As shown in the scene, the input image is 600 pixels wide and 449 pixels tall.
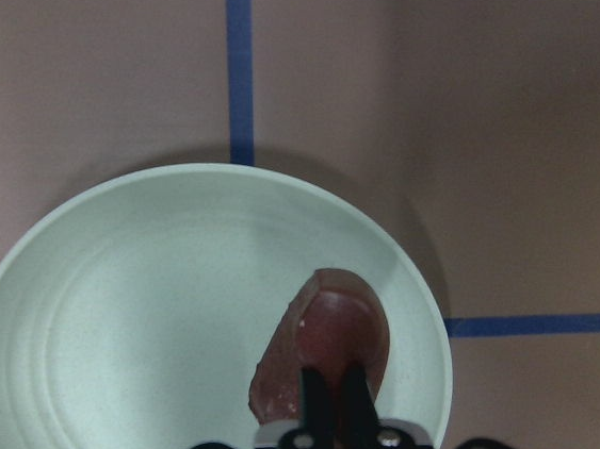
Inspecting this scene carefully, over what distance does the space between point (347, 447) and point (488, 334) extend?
12.7cm

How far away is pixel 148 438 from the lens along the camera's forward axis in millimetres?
233

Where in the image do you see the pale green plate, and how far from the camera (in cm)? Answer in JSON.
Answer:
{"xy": [141, 318], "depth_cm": 21.8}

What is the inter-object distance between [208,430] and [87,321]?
3.00 inches

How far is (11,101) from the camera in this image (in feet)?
0.644

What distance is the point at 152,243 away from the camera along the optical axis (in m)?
0.209

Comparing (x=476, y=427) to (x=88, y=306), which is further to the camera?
(x=476, y=427)

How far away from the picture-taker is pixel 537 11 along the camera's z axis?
202 millimetres

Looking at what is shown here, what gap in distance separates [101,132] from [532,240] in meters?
0.194

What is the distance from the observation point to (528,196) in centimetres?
22.1

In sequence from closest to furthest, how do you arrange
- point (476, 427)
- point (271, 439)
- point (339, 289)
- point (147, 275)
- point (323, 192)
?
point (271, 439) < point (339, 289) < point (323, 192) < point (147, 275) < point (476, 427)

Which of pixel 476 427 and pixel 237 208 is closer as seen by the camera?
pixel 237 208

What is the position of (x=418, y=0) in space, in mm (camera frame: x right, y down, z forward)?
(48, -90, 198)

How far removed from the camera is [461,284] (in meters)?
0.229

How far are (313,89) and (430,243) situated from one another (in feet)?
0.280

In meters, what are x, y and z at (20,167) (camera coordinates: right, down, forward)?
(-0.116, -0.024, 0.203)

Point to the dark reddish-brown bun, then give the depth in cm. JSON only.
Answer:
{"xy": [333, 330], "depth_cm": 15.5}

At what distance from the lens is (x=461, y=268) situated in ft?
0.744

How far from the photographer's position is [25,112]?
7.78 inches
